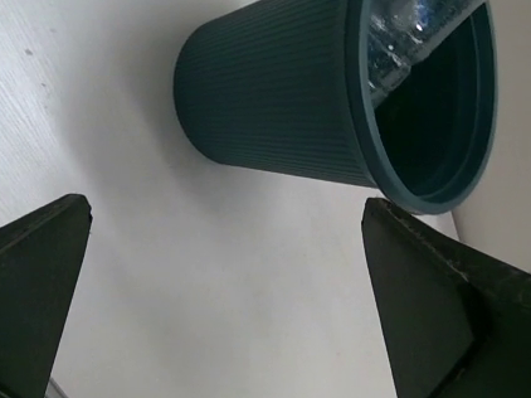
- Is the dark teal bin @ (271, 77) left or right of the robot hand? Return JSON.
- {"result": "right"}
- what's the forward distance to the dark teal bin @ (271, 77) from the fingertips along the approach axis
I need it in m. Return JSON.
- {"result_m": 0.207}
